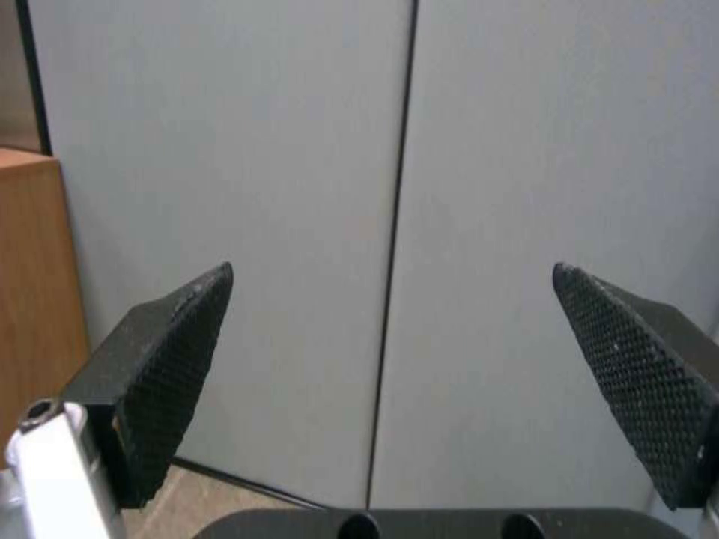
the point at (228, 64) z distance from camera (centimeters) ... 49.7
the point at (261, 218) to the point at (285, 108) straight line (centimeters) ... 13.0
the point at (285, 108) depth from viewpoint (centimeters) ... 49.7
the point at (261, 218) distance to camera (centimeters) ... 55.3
depth reading for the point at (116, 54) (centimeters) ... 53.2
the point at (239, 390) camera distance (centimeters) ... 66.2
distance from camera to the point at (491, 153) (centimeters) ... 45.0
